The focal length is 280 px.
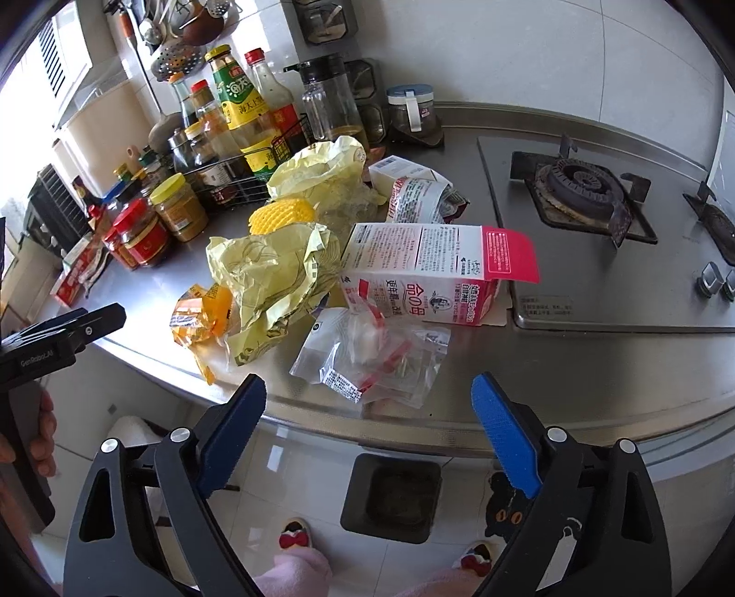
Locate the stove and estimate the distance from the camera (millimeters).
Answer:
[584,183], 275 millimeters

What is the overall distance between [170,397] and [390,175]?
1.299 m

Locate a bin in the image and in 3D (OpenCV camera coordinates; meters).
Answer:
(391, 492), at (0.068, 0.531, 0.662)

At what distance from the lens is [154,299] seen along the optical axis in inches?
13.72

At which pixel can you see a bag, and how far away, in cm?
(372, 358), 18.9 cm

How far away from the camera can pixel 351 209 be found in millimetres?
271

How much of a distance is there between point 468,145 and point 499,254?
0.357 m

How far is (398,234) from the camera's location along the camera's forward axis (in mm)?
221

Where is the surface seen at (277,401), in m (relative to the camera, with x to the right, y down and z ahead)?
(-0.075, 0.083, 0.220)

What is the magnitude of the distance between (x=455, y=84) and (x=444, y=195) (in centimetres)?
39.1

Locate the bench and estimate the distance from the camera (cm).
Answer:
[573,367], 18.2 cm

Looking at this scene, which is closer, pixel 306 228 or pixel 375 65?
pixel 306 228

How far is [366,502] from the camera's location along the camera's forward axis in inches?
23.73

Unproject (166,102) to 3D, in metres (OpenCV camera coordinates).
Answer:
(-0.447, -0.446, 0.388)

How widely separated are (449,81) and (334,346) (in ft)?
1.862

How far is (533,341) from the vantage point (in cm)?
20.5

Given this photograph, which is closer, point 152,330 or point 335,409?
point 335,409

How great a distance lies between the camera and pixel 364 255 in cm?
21.4

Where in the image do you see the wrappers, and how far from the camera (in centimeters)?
(257,285), 20.3 centimeters

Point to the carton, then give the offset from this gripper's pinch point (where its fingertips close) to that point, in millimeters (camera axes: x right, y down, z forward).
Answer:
[426, 271], offset (41, -58, 64)

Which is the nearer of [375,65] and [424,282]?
[424,282]

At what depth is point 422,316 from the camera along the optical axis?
0.230m

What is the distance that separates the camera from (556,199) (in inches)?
11.26
